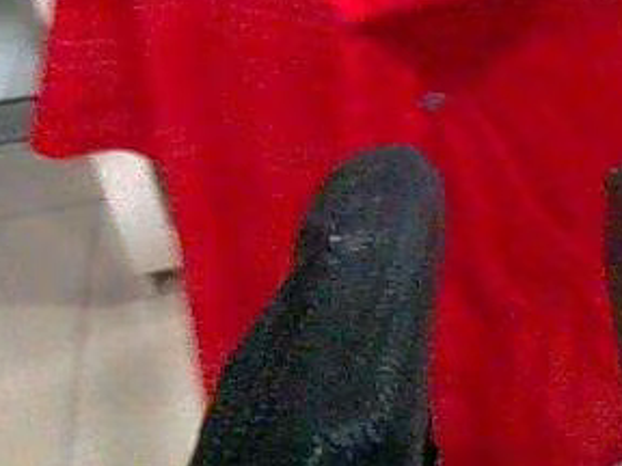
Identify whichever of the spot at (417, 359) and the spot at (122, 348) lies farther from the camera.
spot at (122, 348)

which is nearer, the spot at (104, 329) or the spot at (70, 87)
spot at (70, 87)

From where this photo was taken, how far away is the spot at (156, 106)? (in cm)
44.7

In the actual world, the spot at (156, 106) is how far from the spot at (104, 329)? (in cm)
71.6

